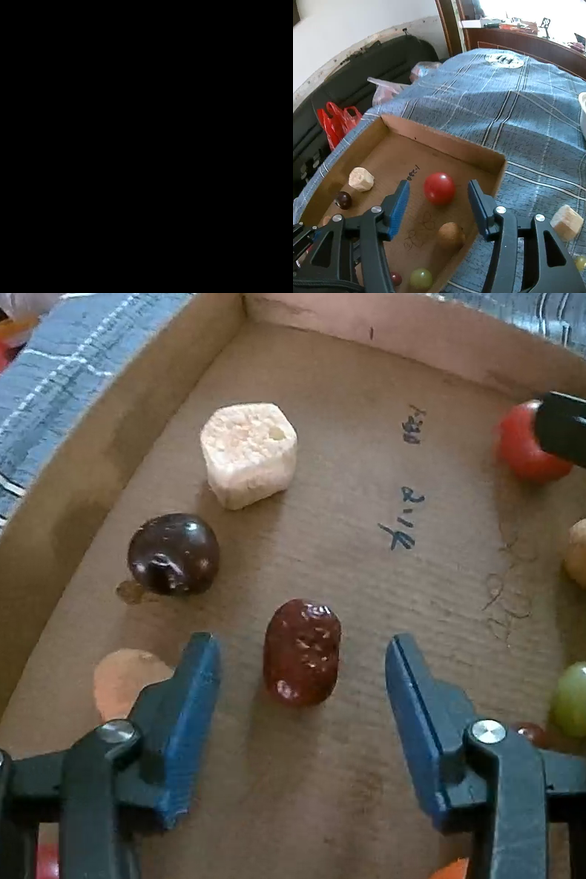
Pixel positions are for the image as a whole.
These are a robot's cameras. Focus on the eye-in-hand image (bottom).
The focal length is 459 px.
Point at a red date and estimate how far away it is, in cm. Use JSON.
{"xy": [302, 651], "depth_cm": 12.1}
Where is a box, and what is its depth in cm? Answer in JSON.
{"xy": [129, 379], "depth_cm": 15.0}
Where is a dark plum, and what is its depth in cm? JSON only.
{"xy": [173, 554], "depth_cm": 12.8}
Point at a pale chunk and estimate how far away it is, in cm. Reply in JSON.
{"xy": [247, 454], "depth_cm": 14.2}
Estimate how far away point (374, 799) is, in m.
0.116
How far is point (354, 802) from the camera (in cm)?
11.5
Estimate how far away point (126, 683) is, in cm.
10.9
